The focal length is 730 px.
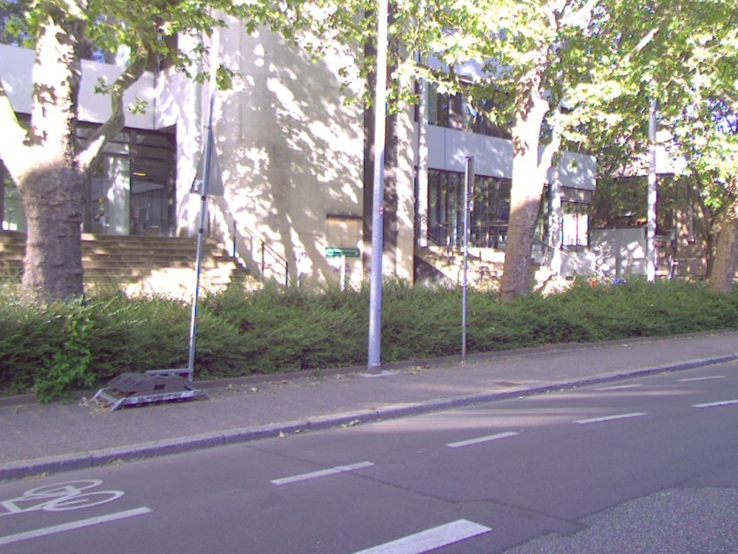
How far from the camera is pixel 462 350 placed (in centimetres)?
1211

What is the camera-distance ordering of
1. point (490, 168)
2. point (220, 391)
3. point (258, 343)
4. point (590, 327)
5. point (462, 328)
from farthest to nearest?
1. point (490, 168)
2. point (590, 327)
3. point (462, 328)
4. point (258, 343)
5. point (220, 391)

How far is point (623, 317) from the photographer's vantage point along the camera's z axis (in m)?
15.5

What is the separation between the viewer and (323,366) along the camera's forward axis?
10218 millimetres

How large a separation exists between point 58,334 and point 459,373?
5.45 metres

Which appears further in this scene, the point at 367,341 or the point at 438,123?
the point at 438,123

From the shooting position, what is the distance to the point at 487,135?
31887 mm

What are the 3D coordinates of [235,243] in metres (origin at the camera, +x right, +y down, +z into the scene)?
(-3.31, -0.80, 18.06)

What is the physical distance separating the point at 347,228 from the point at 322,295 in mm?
8583

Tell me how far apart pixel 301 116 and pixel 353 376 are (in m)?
11.1

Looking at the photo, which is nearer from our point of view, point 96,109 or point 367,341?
point 367,341

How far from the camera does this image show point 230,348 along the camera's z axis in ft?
30.8

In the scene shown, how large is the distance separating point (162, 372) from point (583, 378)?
19.8ft

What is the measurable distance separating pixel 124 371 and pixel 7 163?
2.76 m

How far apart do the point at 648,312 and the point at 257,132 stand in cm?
1050

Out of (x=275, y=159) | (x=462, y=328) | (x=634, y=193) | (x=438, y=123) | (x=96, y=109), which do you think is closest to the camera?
(x=462, y=328)

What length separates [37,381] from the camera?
25.5 ft

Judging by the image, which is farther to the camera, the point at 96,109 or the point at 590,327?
the point at 96,109

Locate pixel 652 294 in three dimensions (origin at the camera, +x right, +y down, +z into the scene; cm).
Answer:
(691, 39, 1797)

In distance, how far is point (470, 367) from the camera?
11.2m

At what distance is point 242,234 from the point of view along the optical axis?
1902 cm

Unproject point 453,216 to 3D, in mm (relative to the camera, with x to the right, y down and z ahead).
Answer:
(3780, -2592, 32672)

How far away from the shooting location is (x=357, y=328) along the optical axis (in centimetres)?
1116
